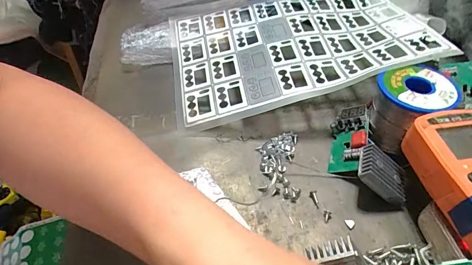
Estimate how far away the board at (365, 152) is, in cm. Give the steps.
Edges: (351, 107), (401, 206)
True span: about 9.9 cm
Apparent span = sqrt((401 - 351)^2 + (206 - 107)^2) = 111 px
Focal length: about 330 px
Depth = focal length * true span / apparent span = 330 * 9.9 / 111 = 29.4 cm
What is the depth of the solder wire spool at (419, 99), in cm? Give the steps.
Edges: (373, 141), (450, 78)
True span: about 9.1 cm
Apparent span = sqrt((450 - 373)^2 + (141 - 78)^2) = 99 px
Depth = focal length * true span / apparent span = 330 * 9.1 / 99 = 30.3 cm
